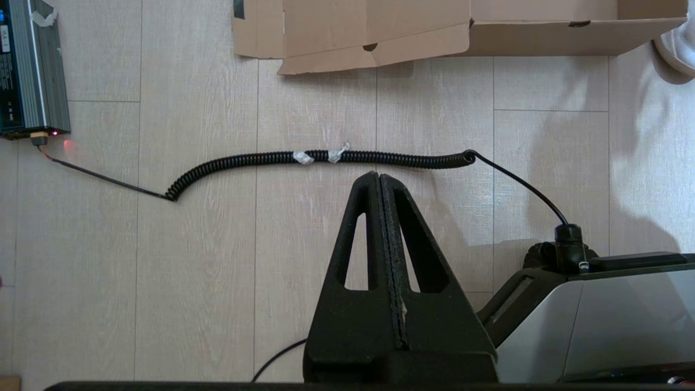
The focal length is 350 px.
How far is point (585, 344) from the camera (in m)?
0.360
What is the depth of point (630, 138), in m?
0.612
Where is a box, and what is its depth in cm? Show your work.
Position in the image: (329, 36)
Opposite edges: (233, 37), (655, 37)
Apparent size = 655 - 233 = 422 px
True size ~ 67.7 cm
Depth = focal length * true size / apparent size = 350 * 67.7 / 422 = 56.1 cm
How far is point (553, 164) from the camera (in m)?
0.612
